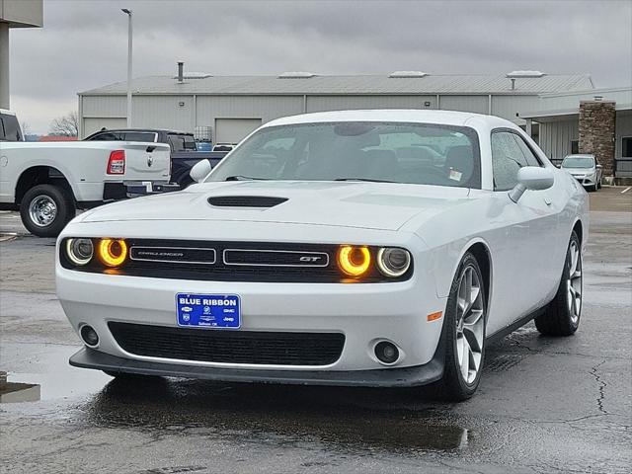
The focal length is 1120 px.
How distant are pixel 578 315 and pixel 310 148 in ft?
8.12

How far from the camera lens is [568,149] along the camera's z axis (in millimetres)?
55438

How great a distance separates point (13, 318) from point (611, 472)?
5.34 metres

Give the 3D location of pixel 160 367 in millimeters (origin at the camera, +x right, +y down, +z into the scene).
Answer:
(-706, 594, 5086)

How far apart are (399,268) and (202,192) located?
4.98ft

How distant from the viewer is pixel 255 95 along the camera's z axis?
59.1 metres

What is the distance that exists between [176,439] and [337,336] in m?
0.82

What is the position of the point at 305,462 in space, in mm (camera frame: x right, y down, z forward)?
(-40, 878, 4359)

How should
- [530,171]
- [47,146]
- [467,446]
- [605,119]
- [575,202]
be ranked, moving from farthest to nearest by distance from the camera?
[605,119] > [47,146] > [575,202] > [530,171] > [467,446]

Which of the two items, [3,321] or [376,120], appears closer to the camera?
[376,120]

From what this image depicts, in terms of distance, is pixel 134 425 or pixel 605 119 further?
pixel 605 119

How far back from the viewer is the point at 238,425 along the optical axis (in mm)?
4957

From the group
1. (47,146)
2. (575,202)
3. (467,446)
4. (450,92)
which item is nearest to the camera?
(467,446)

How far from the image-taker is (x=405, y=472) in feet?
13.9

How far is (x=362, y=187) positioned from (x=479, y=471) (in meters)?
2.00

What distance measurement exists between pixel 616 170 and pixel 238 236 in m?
47.3

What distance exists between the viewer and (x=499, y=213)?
5.94 meters

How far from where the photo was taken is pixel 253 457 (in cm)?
443

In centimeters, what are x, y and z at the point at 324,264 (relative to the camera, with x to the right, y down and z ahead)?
(4, 12, 485)

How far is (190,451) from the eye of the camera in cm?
451

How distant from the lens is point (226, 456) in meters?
4.44

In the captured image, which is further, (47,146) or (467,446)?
(47,146)
